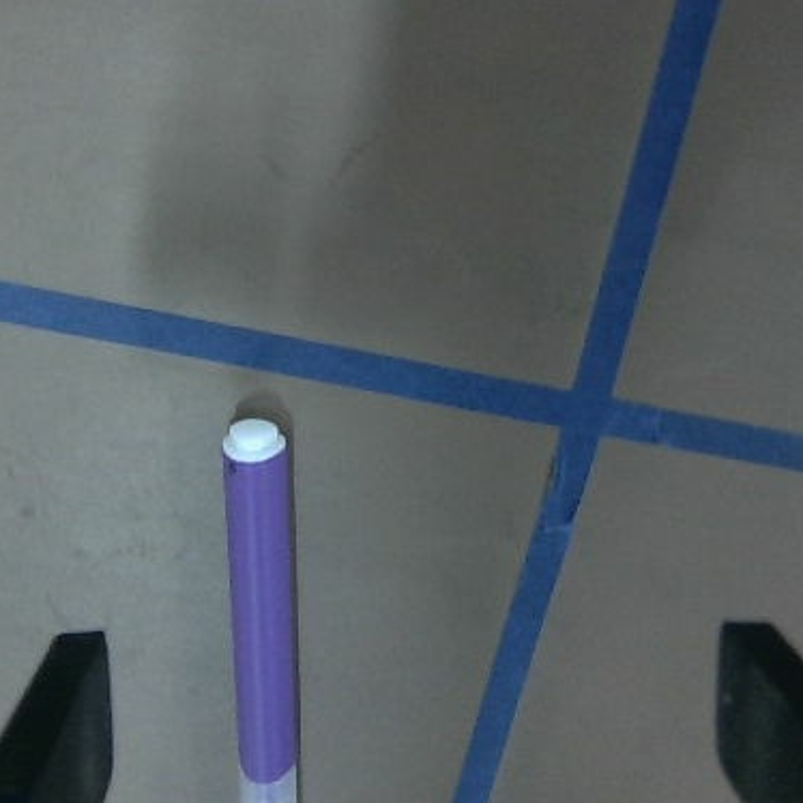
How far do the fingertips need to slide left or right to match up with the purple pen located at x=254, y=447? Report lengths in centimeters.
3.1 centimeters to the left, approximately.
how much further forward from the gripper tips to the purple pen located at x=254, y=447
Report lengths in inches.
Close to 3.1 inches.
